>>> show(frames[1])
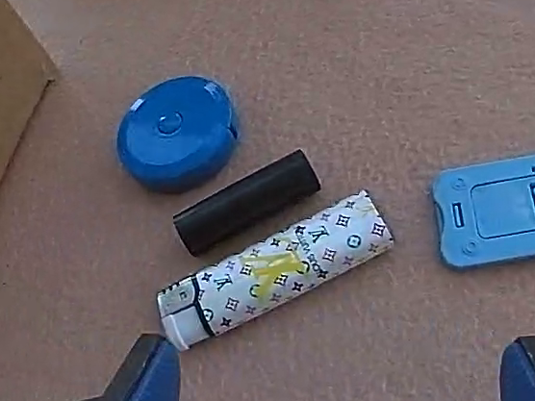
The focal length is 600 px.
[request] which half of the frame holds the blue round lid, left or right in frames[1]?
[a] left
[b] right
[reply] a
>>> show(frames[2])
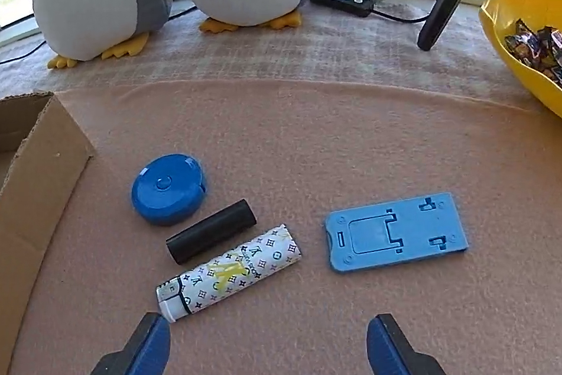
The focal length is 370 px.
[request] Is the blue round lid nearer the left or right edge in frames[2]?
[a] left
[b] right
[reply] a
